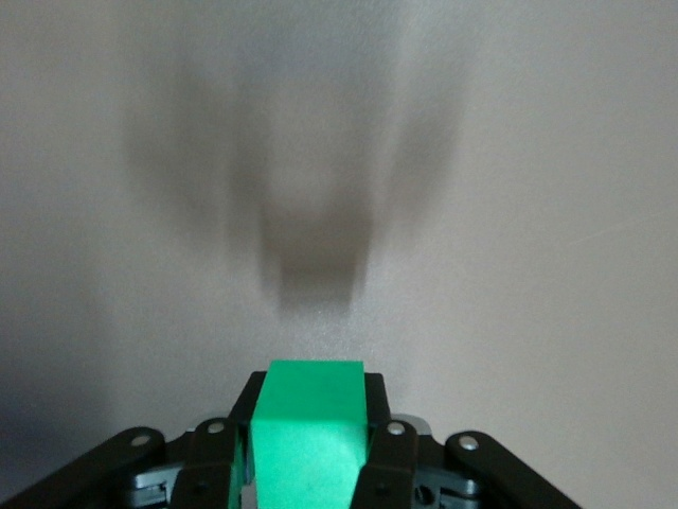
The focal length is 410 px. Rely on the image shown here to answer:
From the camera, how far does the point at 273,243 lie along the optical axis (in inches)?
7.65

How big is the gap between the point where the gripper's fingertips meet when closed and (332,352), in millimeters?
52

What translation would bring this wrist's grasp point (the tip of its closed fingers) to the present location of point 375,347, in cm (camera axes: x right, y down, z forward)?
(2.8, -1.6, 4.9)

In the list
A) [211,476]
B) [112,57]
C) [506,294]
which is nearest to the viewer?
[211,476]

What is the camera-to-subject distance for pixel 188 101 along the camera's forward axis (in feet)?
0.563

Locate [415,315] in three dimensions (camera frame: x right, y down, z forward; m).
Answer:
(0.037, 0.029, 0.208)

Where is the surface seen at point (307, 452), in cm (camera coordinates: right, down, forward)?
(-1.0, 5.5, 11.6)

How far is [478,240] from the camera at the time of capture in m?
0.195

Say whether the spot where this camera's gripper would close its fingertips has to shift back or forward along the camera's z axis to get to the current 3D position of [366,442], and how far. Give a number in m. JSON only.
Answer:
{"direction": "back", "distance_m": 0.048}

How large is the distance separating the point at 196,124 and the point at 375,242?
0.095m

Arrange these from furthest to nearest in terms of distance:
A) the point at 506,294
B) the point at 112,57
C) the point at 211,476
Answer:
the point at 506,294 > the point at 112,57 > the point at 211,476

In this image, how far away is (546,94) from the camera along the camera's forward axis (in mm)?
170

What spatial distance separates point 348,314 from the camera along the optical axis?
207mm

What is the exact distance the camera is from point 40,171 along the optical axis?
0.587ft

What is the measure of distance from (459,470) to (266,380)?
64mm

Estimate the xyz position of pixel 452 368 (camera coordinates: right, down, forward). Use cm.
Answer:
(5.9, 5.8, 21.8)

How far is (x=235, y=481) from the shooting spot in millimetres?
94

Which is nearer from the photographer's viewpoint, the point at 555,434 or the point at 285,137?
the point at 285,137

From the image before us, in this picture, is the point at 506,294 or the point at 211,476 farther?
the point at 506,294

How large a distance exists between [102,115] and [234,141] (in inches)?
2.22

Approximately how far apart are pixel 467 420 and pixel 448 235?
0.359 feet

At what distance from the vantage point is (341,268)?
7.84 inches

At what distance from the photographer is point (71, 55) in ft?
0.540

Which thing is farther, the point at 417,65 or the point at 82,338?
the point at 82,338

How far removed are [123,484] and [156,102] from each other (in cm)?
14.3

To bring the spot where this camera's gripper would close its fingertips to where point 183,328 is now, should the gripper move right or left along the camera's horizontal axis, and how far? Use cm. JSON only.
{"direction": "left", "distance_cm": 7.0}

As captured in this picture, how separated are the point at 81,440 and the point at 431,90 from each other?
10.18 inches
